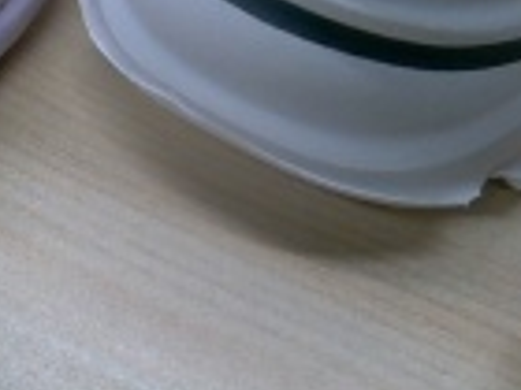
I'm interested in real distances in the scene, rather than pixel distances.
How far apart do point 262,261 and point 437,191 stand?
25 mm

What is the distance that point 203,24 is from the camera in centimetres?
10.0

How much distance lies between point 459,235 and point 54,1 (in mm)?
75

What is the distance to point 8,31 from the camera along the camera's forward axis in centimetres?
12.1

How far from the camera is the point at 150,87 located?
109 millimetres

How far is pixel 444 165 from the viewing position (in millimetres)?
104

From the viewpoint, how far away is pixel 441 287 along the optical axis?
112mm

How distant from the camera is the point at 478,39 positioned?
0.094 meters

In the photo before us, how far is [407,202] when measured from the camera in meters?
0.107

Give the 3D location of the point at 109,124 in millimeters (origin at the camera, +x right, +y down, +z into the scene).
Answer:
(-23, -11, 122)

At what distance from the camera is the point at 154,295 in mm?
108

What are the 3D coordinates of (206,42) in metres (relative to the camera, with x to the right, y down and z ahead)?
(-0.007, -0.019, 0.101)

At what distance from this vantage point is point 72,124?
0.399 ft

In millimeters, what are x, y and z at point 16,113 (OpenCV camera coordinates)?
(-37, -12, 122)

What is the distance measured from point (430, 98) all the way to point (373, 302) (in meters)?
0.029

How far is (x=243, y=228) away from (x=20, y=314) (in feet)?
0.108

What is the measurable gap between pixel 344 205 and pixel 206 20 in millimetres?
35
